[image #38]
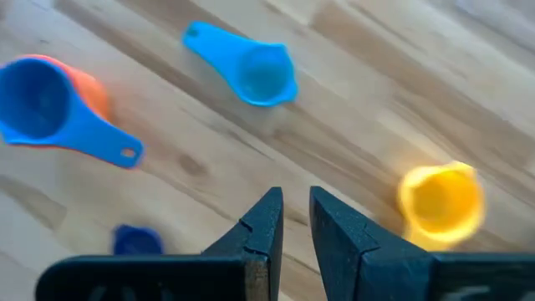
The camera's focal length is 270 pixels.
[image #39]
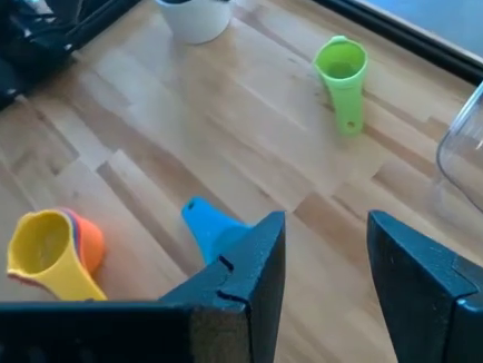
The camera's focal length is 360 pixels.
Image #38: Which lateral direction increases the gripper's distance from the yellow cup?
left
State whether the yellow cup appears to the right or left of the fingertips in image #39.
left
